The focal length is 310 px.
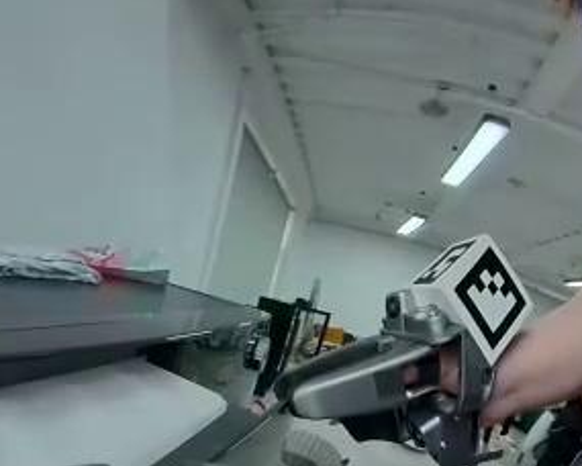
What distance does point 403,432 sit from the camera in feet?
0.837

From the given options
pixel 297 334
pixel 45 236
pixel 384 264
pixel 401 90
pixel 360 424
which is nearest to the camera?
pixel 360 424

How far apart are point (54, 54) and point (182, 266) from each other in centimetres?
138.9

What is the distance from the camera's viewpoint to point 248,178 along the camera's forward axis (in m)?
3.291

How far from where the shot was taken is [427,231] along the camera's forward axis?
18.709 ft

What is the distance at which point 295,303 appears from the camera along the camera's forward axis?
12.419 feet

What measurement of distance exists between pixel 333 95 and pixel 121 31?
2.206 m

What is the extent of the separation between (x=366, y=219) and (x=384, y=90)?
3.385 m

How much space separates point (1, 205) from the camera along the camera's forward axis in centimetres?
63.4

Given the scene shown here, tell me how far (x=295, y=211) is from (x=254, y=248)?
1841 millimetres

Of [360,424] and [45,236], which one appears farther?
[45,236]

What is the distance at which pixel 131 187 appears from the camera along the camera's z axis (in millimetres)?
1273

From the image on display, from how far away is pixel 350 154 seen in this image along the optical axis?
410.7cm

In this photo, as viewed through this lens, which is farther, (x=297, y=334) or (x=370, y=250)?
(x=370, y=250)

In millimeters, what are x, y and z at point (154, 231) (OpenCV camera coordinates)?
(-682, -27, 1498)

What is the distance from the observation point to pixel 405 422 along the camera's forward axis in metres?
0.254

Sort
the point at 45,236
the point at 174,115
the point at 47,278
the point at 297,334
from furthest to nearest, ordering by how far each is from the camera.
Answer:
the point at 297,334 → the point at 174,115 → the point at 45,236 → the point at 47,278

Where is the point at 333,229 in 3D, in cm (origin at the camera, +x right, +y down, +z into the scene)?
(77.8, -6.0, 609.9)

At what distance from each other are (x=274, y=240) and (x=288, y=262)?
2.759ft

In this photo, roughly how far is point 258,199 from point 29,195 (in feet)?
9.961

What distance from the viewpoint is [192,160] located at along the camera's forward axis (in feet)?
5.962

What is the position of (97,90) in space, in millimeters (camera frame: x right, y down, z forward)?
(-653, -576, 989)

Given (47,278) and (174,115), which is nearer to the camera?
(47,278)
